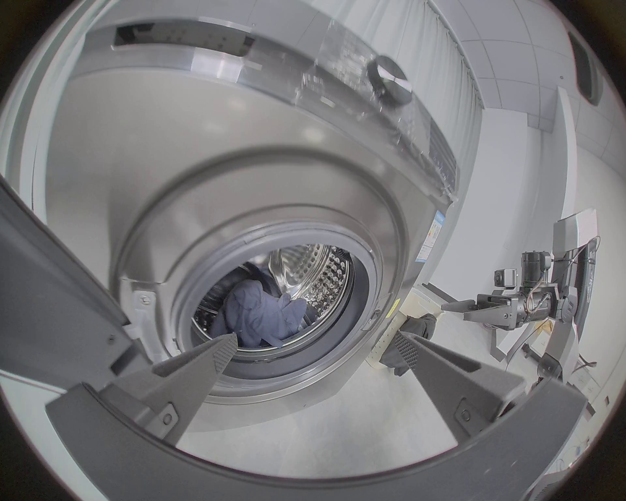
The spot at (235, 258) or the spot at (223, 175): which one is farther away from the camera?
Answer: the spot at (235, 258)
Looking at this photo, what's the depth of the spot at (167, 192)? Give it in millimetres.
Answer: 98 millimetres
need distance the spot at (299, 130) to the spot at (167, 192)
Give it in millimetres.
Answer: 113 millimetres
Which one is more distant from the lens: the spot at (360, 310) or the spot at (188, 321)?
Answer: the spot at (360, 310)
What distance separates the spot at (299, 130) from the camera? Give it in millimetres.
Answer: 119 millimetres
What is the depth value of the spot at (412, 186)? Give it in millimetres.
Answer: 211 millimetres
